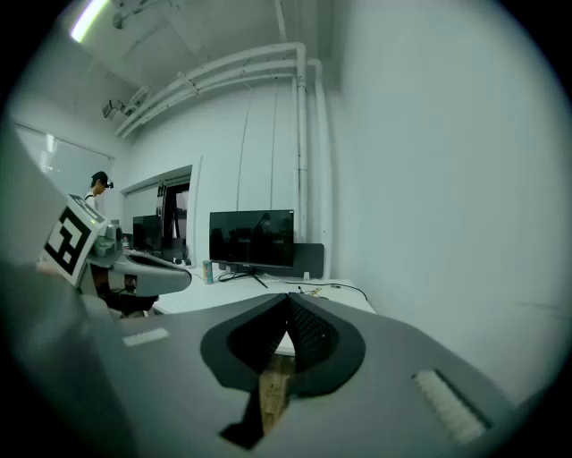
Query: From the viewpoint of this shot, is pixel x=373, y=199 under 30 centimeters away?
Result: No
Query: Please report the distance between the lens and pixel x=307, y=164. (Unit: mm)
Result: Approx. 967 millimeters
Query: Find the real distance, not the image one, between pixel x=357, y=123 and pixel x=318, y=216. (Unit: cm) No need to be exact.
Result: Approx. 77 centimeters
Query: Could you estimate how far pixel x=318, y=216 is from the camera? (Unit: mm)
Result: Approx. 1005 millimeters
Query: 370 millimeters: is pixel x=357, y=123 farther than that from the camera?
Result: Yes
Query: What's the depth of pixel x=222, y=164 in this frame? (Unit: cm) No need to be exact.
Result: Approx. 113 centimeters
